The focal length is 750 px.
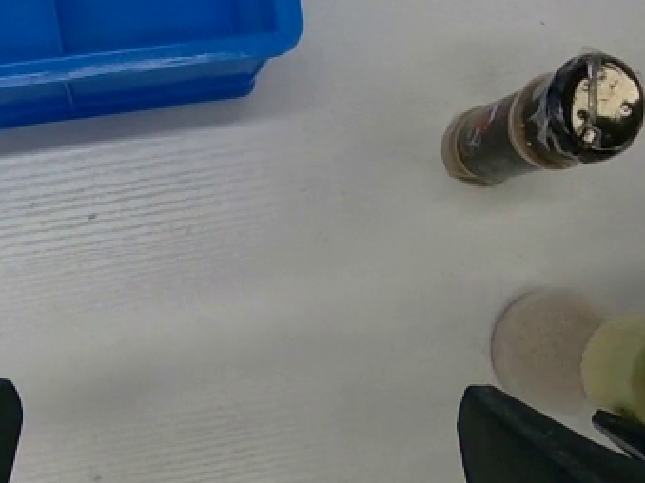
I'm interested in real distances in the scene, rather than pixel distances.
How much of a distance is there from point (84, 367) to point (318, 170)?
0.148 m

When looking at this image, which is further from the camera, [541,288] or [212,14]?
[541,288]

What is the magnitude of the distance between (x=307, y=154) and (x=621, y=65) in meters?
0.144

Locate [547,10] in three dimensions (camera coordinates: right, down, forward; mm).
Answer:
(116, -120, 409)

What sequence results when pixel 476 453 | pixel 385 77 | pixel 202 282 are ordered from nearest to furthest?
pixel 476 453 < pixel 202 282 < pixel 385 77

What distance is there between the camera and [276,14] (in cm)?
28.6

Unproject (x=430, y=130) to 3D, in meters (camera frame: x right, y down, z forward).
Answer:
(0.054, -0.056, 0.389)

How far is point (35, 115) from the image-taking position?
0.326 meters

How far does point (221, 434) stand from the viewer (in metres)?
0.352

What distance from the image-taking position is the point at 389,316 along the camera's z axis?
37.7 centimetres

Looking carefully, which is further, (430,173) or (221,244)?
(430,173)

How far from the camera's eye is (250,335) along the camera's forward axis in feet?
1.175

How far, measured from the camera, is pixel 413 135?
38.6cm

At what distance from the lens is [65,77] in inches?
10.35

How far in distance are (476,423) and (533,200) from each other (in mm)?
280

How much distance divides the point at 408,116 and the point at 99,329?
0.185 m

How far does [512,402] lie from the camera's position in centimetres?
12.9
